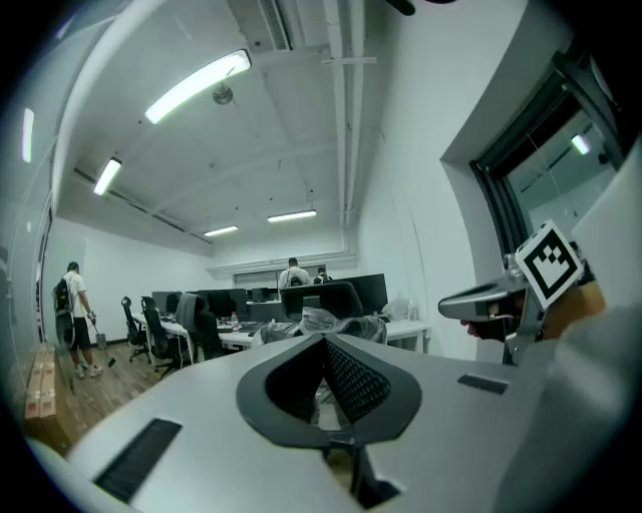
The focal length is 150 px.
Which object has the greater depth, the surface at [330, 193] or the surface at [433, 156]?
the surface at [330, 193]
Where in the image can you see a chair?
[324, 298]
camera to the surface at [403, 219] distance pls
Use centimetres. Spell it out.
one hundred forty centimetres
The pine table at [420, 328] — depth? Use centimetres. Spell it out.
not found
